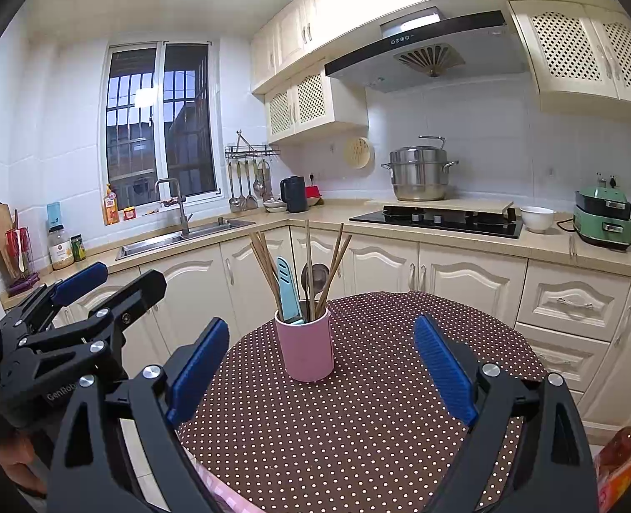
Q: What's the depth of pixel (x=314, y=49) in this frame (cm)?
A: 110.9 centimetres
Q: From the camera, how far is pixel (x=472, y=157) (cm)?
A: 107.9 centimetres
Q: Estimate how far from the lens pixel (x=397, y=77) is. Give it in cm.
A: 109.8 centimetres
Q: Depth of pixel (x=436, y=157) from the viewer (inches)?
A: 38.0 inches
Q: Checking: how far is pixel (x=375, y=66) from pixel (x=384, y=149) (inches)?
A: 23.2 inches
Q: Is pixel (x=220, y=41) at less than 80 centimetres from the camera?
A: No
